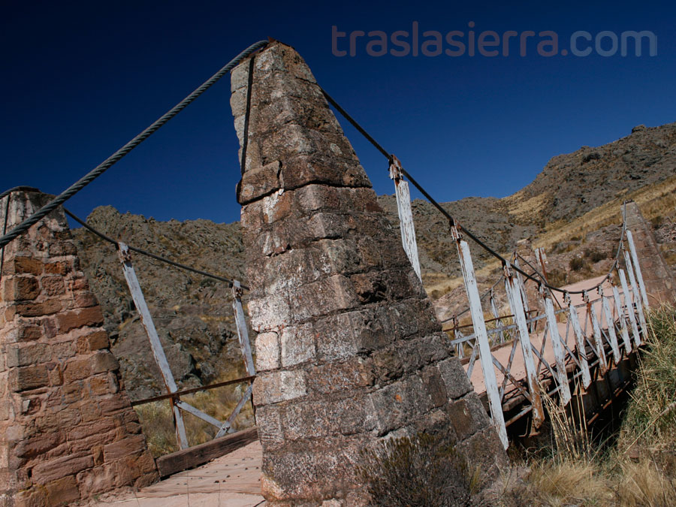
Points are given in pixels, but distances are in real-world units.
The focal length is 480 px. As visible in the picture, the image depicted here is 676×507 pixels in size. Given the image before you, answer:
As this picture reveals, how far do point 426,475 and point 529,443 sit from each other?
10.9 feet

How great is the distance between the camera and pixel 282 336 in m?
2.91

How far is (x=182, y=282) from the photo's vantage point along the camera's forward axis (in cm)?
2119

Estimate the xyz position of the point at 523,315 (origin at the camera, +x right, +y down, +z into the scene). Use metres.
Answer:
(2.09, 0.70, 5.40)

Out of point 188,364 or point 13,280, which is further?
point 188,364

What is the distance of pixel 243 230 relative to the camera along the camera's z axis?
10.8ft

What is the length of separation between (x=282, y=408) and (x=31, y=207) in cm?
380

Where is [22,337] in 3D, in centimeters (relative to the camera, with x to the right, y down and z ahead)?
(-295, 79, 450)

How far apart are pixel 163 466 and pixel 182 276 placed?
677 inches

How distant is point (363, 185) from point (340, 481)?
1.86 meters

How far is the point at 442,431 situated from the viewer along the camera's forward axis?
2752 mm

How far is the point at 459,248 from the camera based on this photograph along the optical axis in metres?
4.43

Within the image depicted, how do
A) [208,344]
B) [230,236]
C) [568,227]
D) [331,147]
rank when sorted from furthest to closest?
[568,227]
[230,236]
[208,344]
[331,147]

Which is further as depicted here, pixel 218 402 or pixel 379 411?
pixel 218 402

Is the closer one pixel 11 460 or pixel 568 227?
pixel 11 460

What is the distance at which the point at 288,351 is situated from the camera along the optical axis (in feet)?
9.40

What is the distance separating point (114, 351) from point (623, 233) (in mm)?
11531

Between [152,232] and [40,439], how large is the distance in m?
23.9

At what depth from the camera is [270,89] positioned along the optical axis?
10.8 ft

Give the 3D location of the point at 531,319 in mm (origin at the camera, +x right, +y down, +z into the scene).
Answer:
(2334, 798, 5797)

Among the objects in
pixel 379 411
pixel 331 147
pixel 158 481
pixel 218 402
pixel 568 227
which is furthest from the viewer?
pixel 568 227

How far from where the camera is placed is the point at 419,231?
48.1 metres

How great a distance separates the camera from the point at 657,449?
450 cm
